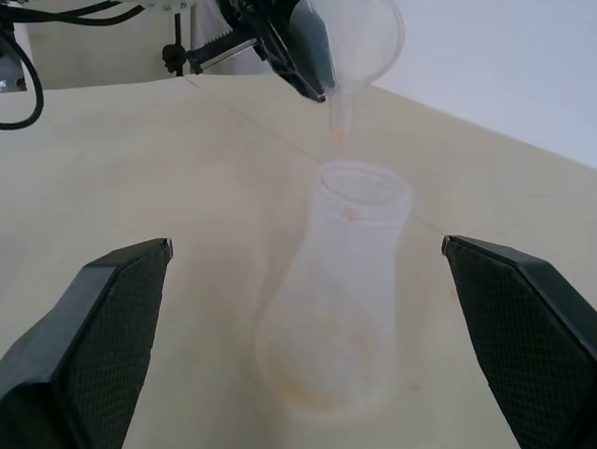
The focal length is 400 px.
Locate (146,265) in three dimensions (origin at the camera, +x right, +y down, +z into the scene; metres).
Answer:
(-0.032, 0.009, 0.083)

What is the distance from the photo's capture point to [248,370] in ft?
0.791

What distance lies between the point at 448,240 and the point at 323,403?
0.161m

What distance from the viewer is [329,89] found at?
23.3cm

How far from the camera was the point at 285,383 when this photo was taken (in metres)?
0.237

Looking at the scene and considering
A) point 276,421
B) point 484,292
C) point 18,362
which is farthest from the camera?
point 276,421

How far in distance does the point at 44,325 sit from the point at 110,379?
0.014m

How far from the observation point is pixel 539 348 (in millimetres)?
67

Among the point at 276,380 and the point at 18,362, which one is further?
the point at 276,380

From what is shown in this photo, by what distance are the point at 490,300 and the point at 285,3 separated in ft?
0.671

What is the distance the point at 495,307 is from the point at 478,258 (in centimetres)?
1.1

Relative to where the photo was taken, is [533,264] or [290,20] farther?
[290,20]

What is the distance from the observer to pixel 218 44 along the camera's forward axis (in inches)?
9.32

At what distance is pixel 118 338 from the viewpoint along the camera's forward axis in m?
0.069

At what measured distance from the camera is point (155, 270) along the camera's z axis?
0.089 metres

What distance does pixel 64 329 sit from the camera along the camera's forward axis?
59 millimetres

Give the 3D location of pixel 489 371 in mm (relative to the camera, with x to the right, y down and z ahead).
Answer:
(39, 30, 82)
